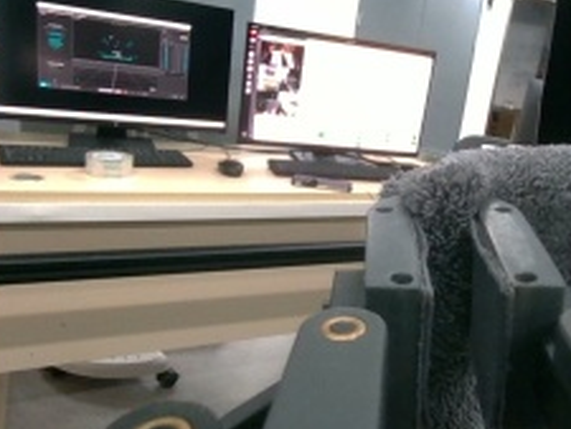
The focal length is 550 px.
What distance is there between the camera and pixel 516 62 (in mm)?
5090

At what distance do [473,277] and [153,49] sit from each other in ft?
5.171

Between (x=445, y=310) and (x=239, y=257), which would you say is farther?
(x=239, y=257)

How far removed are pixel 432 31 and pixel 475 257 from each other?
4.972 metres

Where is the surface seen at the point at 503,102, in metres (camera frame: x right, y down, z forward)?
(2.166, -1.113, 5.182)

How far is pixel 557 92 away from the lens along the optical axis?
126.6 centimetres

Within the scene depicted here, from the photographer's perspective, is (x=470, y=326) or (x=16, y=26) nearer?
(x=470, y=326)

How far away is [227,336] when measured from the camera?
4.836ft

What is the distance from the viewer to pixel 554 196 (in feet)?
0.375

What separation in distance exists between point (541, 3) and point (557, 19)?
4460 millimetres

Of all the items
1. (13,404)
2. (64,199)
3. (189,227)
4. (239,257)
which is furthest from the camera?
(13,404)

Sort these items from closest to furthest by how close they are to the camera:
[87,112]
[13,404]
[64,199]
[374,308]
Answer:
[374,308], [64,199], [87,112], [13,404]

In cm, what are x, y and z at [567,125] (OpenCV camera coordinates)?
(71.7, -22.7, 130.3)

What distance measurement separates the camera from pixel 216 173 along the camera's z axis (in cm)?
147.9

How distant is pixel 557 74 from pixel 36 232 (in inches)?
47.85

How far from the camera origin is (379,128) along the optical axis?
5.873ft

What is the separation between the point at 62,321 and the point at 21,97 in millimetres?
583

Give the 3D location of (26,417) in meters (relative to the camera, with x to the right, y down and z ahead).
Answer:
(-0.693, 0.555, 1.637)

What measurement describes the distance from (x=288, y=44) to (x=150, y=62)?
38.5 centimetres

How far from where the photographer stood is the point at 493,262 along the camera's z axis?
3.26 inches

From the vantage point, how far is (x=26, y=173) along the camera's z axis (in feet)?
4.238

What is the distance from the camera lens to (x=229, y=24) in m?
1.594
